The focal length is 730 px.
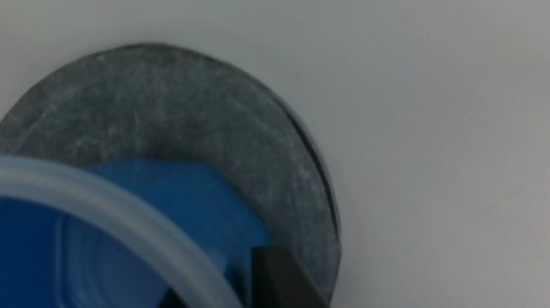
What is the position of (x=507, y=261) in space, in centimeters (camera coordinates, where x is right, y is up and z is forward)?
(4.8, -2.2, 16.2)

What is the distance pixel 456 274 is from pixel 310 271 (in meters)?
0.03

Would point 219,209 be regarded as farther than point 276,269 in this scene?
Yes

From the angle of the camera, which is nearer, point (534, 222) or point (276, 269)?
point (276, 269)

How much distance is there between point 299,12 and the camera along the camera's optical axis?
0.523 feet

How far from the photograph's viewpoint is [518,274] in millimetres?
162

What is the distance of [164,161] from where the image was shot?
16.0 centimetres

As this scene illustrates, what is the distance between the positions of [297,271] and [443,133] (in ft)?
0.21

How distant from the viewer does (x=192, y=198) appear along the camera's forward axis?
0.16m

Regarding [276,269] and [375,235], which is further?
[375,235]

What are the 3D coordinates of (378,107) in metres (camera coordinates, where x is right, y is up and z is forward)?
(0.022, 0.010, 0.160)

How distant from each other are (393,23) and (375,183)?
0.04 metres

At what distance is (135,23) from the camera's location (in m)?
0.16

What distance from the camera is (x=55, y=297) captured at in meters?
0.17

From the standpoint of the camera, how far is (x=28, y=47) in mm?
164

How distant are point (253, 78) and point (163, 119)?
0.02m

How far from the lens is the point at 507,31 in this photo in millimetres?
156

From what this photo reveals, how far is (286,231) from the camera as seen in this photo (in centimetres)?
16.0

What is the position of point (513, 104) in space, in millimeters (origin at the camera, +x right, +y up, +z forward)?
(49, 10, 158)

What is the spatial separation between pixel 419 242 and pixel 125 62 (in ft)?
0.24
